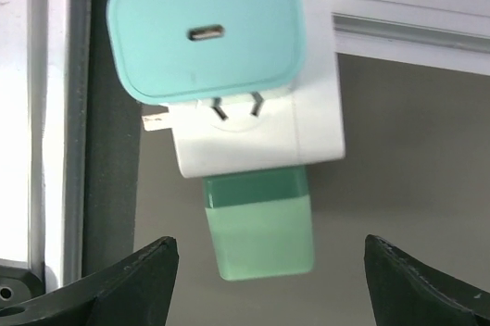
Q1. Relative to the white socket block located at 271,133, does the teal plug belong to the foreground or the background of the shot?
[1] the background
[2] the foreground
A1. [2] the foreground

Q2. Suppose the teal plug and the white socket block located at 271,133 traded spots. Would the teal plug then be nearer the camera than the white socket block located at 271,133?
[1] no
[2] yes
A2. [1] no

